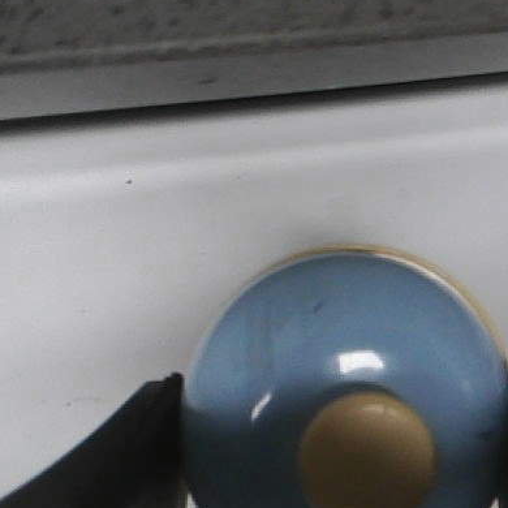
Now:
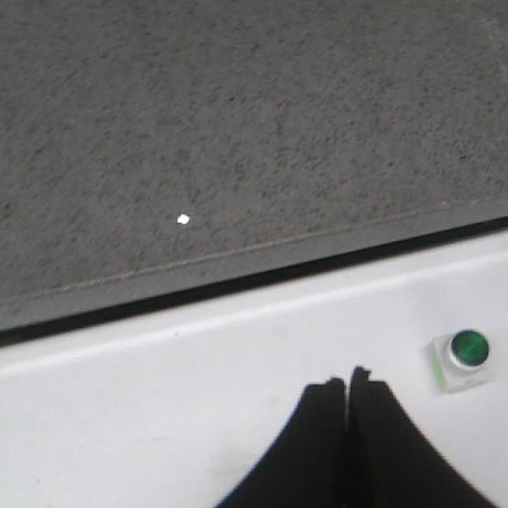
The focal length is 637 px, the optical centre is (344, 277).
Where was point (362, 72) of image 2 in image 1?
out of view
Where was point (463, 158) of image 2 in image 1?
out of view
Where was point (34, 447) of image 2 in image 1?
out of view
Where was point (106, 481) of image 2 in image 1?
out of view
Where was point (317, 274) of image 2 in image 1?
[432, 89]
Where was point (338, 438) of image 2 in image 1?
on the gripper
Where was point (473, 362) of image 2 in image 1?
out of view
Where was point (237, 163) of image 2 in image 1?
out of view
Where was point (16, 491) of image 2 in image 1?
out of view
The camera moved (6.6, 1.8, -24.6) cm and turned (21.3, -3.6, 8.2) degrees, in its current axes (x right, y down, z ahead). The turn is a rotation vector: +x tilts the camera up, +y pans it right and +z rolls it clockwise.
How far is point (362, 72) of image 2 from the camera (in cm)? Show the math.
Match in image 1: out of view, so can't triangulate
Depth by eye ≈ 44.9 cm
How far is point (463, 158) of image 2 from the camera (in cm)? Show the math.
Match in image 1: out of view, so can't triangulate
Depth by eye ≈ 42.8 cm
